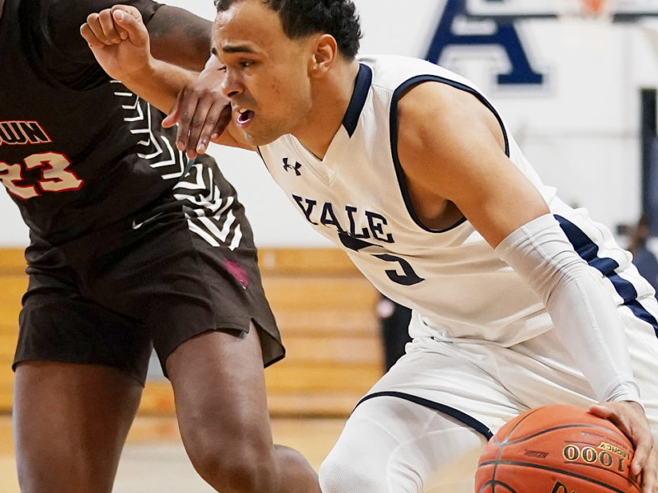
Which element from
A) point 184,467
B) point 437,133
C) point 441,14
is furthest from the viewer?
point 441,14

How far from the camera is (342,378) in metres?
16.7

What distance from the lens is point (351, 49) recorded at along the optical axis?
11.3ft

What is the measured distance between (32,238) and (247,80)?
46.0 inches

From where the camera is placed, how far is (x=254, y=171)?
17774 mm

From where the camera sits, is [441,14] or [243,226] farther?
[441,14]

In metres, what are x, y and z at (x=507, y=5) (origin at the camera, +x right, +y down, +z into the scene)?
(1.33, -1.79, 13.25)

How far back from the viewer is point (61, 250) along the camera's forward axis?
4.13m

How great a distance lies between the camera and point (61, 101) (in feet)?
13.1

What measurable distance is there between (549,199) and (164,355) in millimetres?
1021

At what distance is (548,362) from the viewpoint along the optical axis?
3561 millimetres

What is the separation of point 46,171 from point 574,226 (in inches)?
49.6

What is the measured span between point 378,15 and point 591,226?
14212 millimetres

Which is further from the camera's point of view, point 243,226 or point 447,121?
point 243,226

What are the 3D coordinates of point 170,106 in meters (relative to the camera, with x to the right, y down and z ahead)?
(-0.32, -0.28, 3.59)

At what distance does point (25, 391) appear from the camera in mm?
4019

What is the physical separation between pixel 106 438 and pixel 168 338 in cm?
28

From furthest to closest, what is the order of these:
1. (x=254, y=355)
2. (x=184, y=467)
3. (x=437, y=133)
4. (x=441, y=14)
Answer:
(x=441, y=14) > (x=184, y=467) > (x=254, y=355) > (x=437, y=133)

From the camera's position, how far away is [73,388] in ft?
13.1

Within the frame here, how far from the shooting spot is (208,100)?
10.9 ft

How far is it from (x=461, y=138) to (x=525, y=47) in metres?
14.4

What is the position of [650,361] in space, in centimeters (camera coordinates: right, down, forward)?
(62, 22, 343)

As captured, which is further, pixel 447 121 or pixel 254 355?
pixel 254 355
